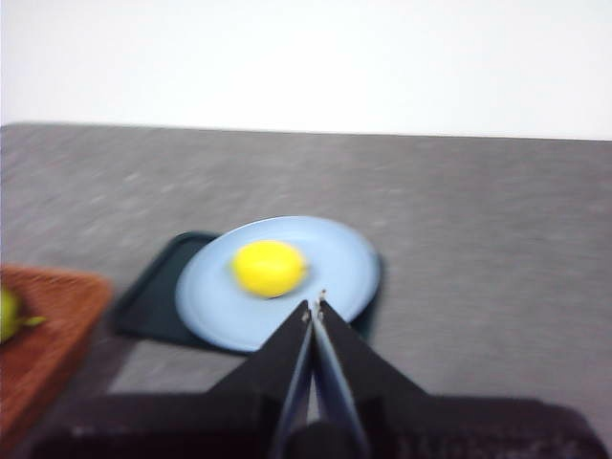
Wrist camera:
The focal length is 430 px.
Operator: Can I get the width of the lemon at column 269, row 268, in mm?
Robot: around 73 millimeters
